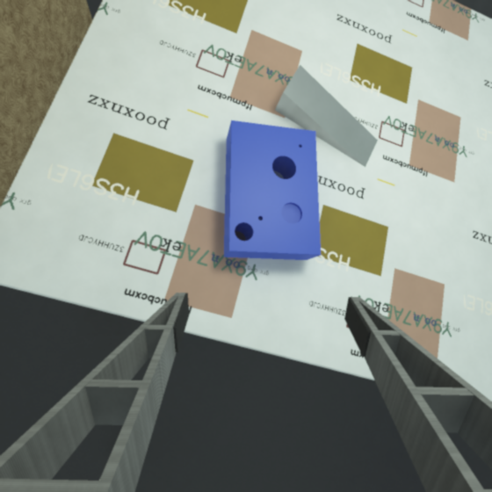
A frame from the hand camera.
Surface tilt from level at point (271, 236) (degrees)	0
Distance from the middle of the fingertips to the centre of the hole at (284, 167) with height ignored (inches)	7.0
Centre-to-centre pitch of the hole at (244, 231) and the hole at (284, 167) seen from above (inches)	3.7
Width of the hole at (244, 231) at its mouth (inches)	0.8
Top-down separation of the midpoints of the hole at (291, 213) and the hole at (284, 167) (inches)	2.2
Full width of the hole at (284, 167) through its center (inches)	1.2
